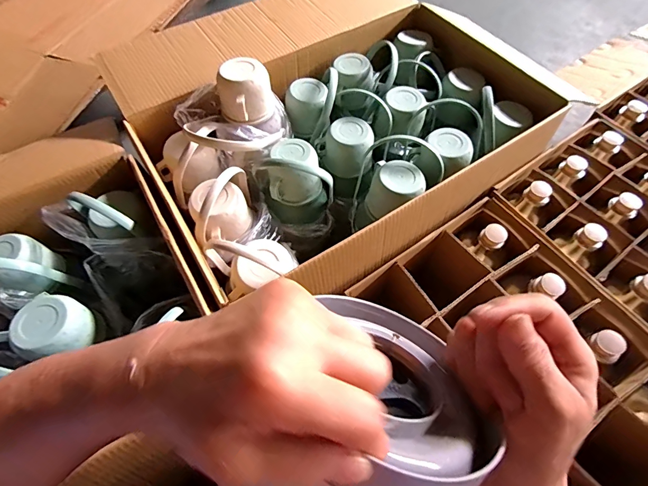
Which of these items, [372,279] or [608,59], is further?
[608,59]

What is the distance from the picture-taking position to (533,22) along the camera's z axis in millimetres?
1550

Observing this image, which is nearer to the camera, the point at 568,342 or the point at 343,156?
the point at 568,342

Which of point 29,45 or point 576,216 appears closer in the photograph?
point 576,216

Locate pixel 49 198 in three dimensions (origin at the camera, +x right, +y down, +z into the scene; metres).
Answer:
(-0.469, -0.075, 0.639)

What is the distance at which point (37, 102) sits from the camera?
89.3 cm

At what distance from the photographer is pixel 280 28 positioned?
2.782 ft

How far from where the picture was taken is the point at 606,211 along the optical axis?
728 mm

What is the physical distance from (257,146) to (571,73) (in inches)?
33.74

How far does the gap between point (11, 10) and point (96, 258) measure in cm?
92.8

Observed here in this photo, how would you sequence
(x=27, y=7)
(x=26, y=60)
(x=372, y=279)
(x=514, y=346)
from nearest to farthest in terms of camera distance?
(x=514, y=346) < (x=372, y=279) < (x=26, y=60) < (x=27, y=7)

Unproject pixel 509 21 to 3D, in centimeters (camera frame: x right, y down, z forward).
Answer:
(76.2, -90.7, 153.3)

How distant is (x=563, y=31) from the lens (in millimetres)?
1545

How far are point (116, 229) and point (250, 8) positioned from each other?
0.588 meters

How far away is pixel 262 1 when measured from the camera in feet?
2.814

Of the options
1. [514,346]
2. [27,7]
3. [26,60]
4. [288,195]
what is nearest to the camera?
[514,346]

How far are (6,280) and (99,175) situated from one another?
217 mm

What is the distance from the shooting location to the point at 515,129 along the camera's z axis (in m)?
0.726

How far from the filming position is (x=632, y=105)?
2.743 ft

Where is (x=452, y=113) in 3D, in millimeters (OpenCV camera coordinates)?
(278, -281, 810)

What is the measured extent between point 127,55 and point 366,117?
51.3 cm

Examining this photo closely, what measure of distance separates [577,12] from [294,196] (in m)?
1.717

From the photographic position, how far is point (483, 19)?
153.2 cm
